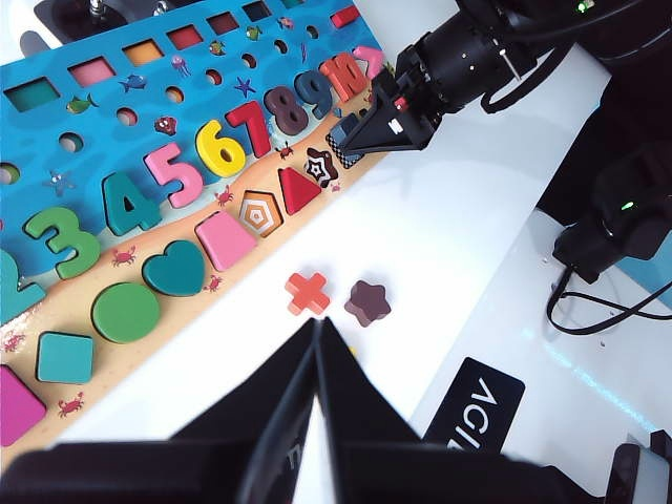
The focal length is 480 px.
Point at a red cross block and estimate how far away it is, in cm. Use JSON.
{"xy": [307, 293], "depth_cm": 38.9}
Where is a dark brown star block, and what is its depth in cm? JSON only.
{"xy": [368, 302], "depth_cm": 40.6}
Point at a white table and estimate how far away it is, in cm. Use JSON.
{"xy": [441, 242], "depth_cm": 50.0}
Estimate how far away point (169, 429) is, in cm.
31.1
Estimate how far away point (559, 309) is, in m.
0.610
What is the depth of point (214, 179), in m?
0.374
